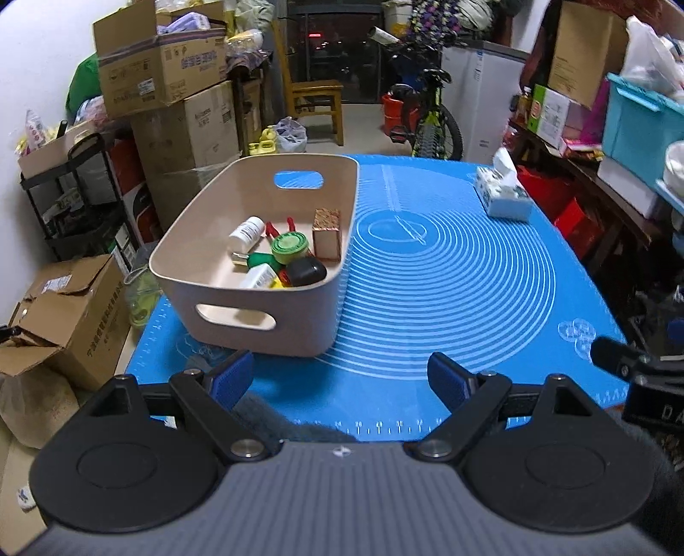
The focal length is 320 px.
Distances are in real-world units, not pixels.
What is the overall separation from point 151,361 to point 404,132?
118.4 cm

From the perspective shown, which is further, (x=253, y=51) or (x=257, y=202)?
(x=253, y=51)

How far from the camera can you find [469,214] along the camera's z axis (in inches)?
21.77

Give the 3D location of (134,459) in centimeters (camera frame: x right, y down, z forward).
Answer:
(-4.2, 3.6, 4.6)

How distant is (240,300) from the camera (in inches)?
10.09

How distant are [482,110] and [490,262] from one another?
4.257ft

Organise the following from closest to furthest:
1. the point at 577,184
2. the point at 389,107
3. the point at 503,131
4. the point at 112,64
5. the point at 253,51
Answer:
the point at 112,64
the point at 577,184
the point at 253,51
the point at 503,131
the point at 389,107

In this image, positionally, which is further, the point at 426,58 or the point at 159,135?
the point at 426,58

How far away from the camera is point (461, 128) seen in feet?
5.106

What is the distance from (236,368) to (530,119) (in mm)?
1428

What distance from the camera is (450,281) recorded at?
0.423 metres

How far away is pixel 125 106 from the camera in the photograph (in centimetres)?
70.1

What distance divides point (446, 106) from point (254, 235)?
1740 millimetres

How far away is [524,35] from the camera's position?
4.558 ft

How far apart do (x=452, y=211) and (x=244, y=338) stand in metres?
0.439

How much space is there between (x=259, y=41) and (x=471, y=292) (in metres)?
1.749

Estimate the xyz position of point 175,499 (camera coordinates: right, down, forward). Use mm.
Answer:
(-29, 38, 40)

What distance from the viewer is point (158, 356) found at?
0.328 metres

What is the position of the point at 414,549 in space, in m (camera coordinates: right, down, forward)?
(0.011, 0.040, 0.034)

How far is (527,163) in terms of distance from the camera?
4.046 feet

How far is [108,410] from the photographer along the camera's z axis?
0.071m

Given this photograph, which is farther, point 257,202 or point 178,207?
point 178,207

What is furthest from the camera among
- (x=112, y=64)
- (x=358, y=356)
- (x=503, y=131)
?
(x=503, y=131)
